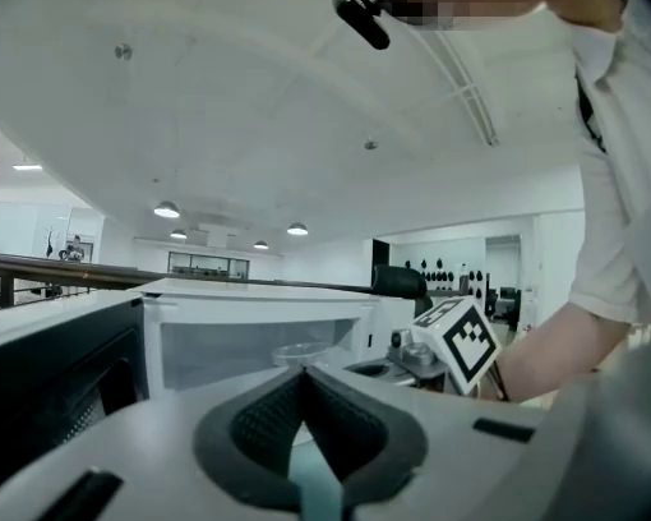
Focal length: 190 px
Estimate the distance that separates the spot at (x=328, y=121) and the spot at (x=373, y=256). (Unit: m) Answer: Around 3.412m, point to point.
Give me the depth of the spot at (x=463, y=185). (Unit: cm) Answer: Looks like 294.5cm.
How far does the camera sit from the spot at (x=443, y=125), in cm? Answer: I'd say 258.2cm.
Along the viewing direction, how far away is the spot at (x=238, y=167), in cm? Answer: I'd say 379.6cm.
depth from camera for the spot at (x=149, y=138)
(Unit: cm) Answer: Roughly 232.4cm.
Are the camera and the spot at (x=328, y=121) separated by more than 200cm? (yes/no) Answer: yes
